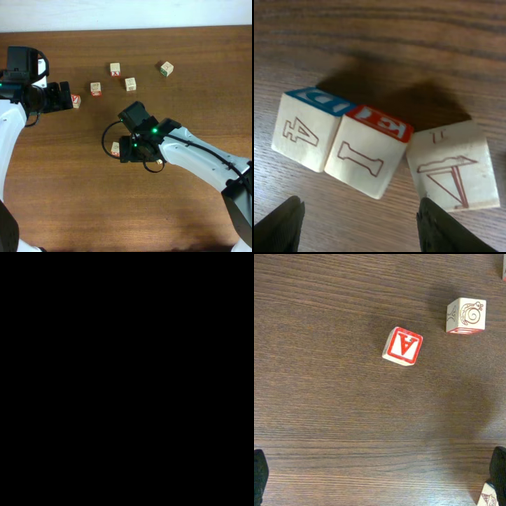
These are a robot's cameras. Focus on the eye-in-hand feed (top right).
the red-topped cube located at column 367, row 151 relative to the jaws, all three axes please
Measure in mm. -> right 3 mm; up 20 mm; forward 13 mm
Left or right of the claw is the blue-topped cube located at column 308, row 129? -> left
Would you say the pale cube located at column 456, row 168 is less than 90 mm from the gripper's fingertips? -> yes
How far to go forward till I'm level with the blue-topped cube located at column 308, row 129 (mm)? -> 22 mm
